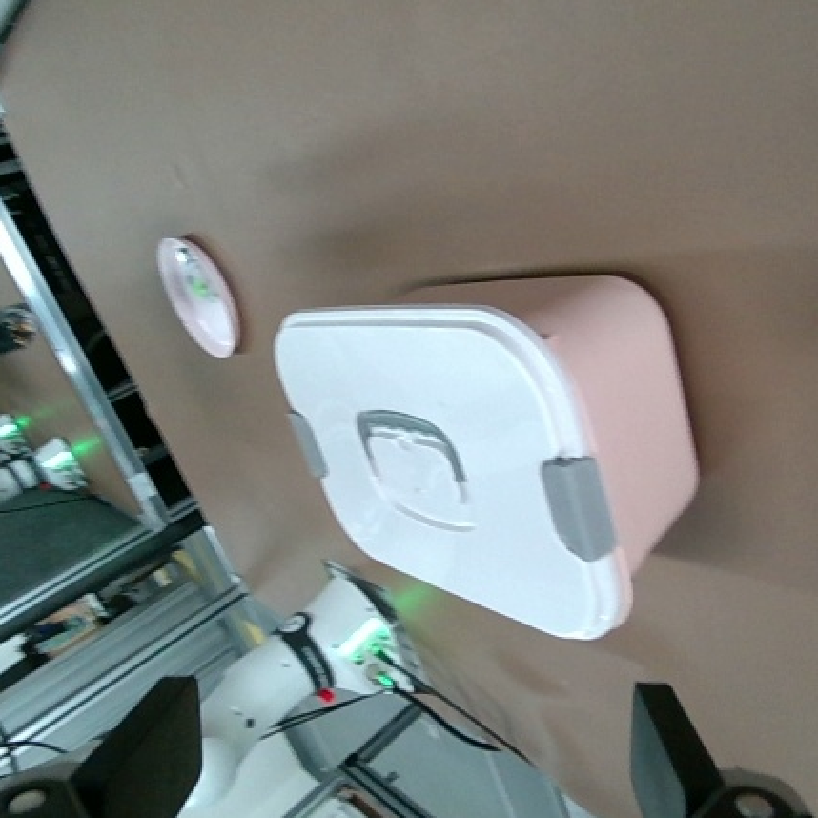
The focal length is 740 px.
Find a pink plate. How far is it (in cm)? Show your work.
Position in the image: (197, 292)
Edge pixels: (171, 239), (229, 355)
Size in the image = √((229 − 171)² + (355 − 239)²) = 130 px
Real size ≈ 17.9 cm
Depth = focal length × real size / size in the image = 740 × 17.9 / 130 = 101.9 cm
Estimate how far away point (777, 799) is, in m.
0.104
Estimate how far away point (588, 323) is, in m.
0.447
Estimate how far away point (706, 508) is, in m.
0.573
